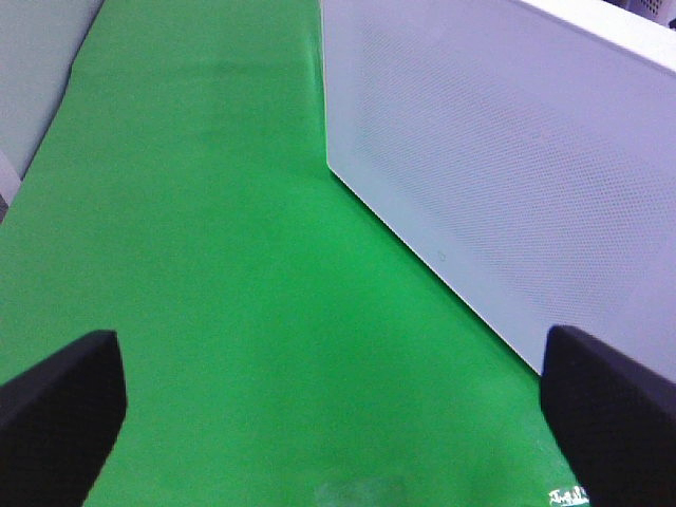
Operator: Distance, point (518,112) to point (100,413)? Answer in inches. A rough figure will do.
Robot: 10
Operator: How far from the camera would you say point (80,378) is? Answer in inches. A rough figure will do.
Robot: 4
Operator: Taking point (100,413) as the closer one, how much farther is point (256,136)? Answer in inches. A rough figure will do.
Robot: 19
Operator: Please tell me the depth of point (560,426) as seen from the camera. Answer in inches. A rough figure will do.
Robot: 5
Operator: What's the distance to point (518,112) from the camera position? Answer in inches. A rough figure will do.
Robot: 12
